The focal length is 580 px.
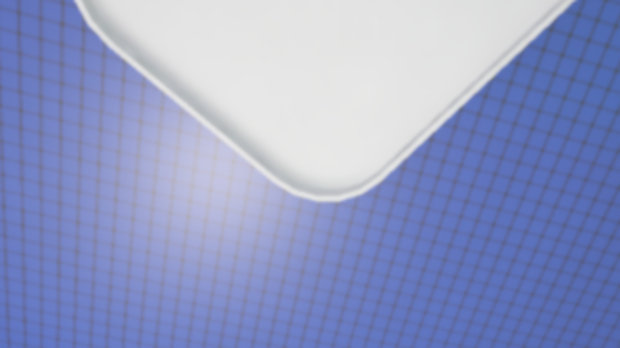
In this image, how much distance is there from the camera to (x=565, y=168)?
310mm

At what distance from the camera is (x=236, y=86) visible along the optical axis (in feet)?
1.021

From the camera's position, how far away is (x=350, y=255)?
13.69 inches

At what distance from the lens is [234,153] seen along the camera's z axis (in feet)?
1.082

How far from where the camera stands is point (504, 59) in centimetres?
27.9

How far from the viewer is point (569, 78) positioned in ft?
0.953

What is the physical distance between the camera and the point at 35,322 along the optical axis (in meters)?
0.393
